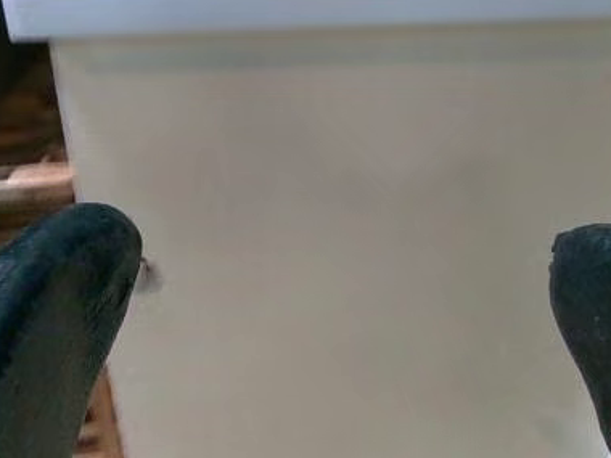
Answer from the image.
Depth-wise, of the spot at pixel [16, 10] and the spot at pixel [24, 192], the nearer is the spot at pixel [16, 10].
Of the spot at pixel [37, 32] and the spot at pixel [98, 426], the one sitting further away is the spot at pixel [98, 426].
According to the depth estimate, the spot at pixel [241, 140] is 469 millimetres from the camera.
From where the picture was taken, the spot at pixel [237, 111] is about 456 millimetres away.
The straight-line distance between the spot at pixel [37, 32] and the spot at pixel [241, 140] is 153 millimetres.
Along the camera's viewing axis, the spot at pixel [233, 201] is 498 millimetres out.
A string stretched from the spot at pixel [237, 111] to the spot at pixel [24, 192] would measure 186 millimetres.
